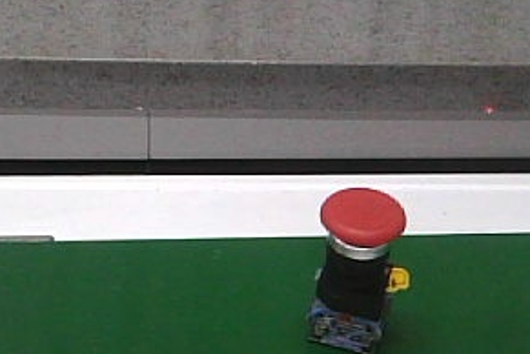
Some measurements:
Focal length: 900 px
Q: Looking at the red button, how wide is it (inches)?
A: 1.5 in
Q: Guess how far the red button is from the lens. Give it in inches.
A: 15.9 in
